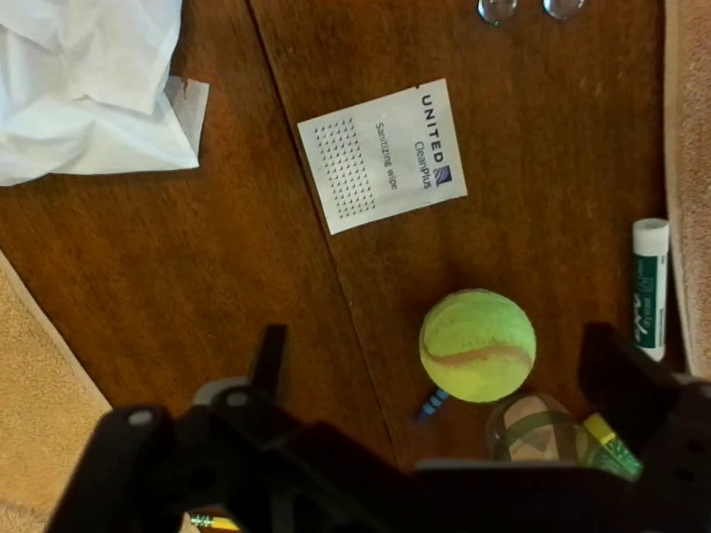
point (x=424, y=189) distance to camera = 30.4 centimetres
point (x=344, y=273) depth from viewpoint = 32.0 centimetres
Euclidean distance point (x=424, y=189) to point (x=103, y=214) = 17.6 centimetres
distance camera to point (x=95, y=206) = 28.8 centimetres
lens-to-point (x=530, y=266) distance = 33.2 centimetres
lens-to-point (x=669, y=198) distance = 31.7 centimetres
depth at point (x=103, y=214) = 29.0 centimetres
